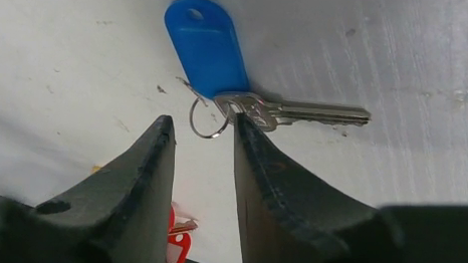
Q1. Is the gripper lined up with the blue tag near [199, 24] to within 2 centimetres? (yes/no)
A1. no

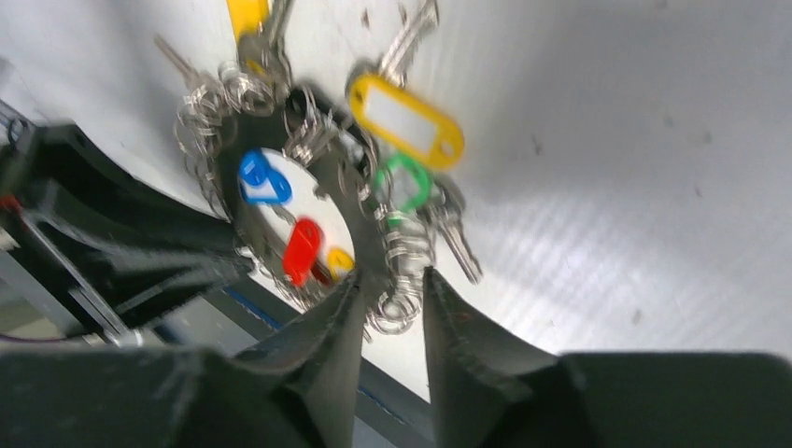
Q2. Is the gripper lined up with the yellow tag near [400, 119] to within 2 centimetres? (yes/no)
A2. no

